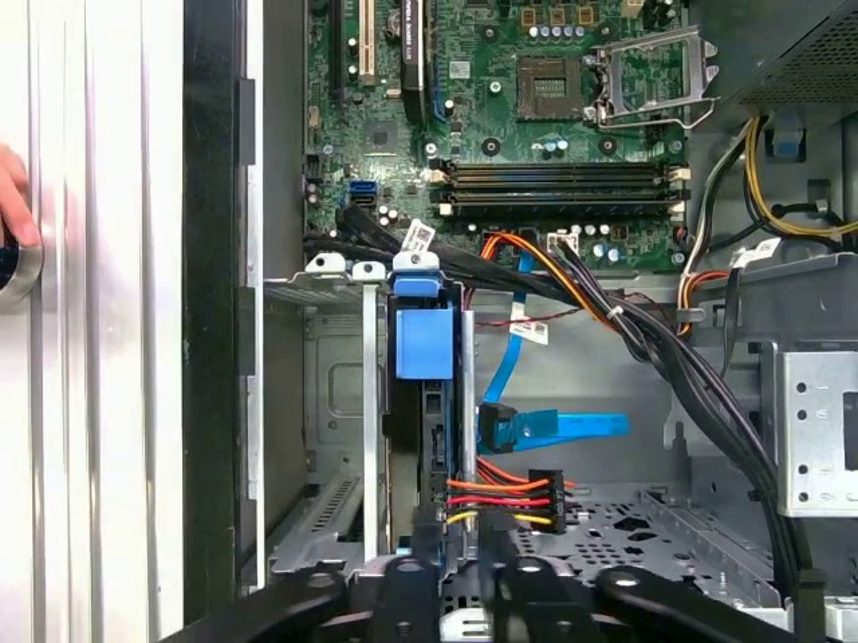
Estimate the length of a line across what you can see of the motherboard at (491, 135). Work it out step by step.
Physical size: about 24.4 cm
Edge pixels: (306, 135), (684, 135)
Size in the image = 684 - 306 = 378 px
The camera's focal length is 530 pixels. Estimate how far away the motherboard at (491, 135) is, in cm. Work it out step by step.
Distance from the camera = focal length * physical size / size in the image = 530 * 24.4 / 378 = 34.2 cm
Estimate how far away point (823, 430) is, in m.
0.19
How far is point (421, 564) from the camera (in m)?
0.11
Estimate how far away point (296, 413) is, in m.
0.33
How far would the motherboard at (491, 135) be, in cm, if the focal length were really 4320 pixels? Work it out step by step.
Distance from the camera = focal length * physical size / size in the image = 4320 * 24.4 / 378 = 278.9 cm
